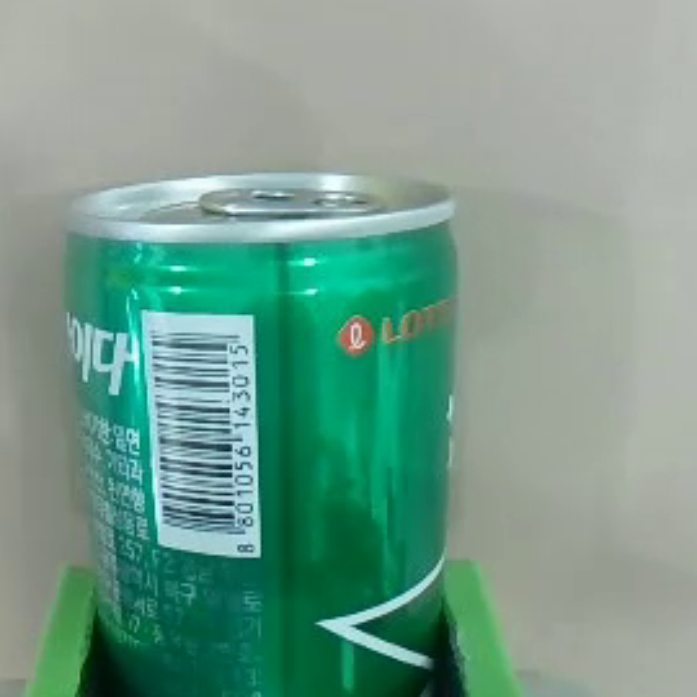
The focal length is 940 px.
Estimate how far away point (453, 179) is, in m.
0.142
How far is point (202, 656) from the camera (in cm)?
11.5
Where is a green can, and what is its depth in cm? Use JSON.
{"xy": [259, 321], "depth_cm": 10.4}
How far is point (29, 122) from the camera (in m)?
0.144
